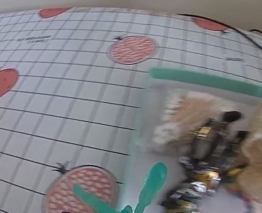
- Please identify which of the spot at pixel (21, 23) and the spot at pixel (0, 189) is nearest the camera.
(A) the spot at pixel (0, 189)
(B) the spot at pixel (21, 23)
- A
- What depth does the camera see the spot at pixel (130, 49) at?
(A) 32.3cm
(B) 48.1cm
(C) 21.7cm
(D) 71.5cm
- A
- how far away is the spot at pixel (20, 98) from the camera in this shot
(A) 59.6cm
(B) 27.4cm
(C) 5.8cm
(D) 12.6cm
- B
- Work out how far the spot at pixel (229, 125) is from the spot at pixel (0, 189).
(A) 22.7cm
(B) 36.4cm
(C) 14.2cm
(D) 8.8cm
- A
